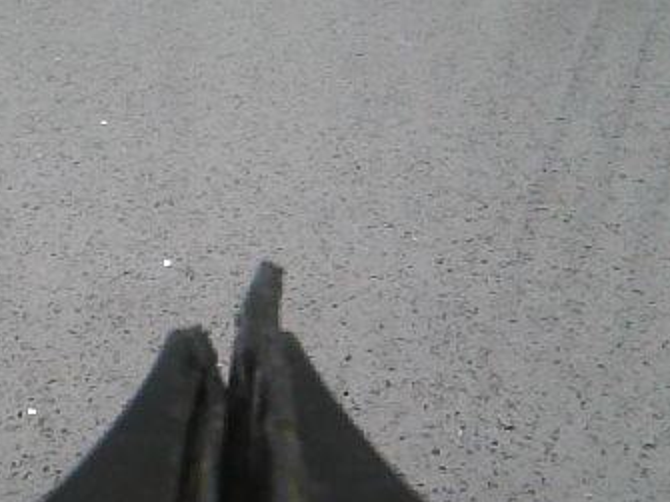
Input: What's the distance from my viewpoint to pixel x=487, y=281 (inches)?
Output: Roughly 17.1 inches from the viewpoint.
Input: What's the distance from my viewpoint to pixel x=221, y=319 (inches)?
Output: Roughly 16.0 inches from the viewpoint.
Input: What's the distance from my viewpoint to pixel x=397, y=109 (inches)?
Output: Roughly 22.7 inches from the viewpoint.
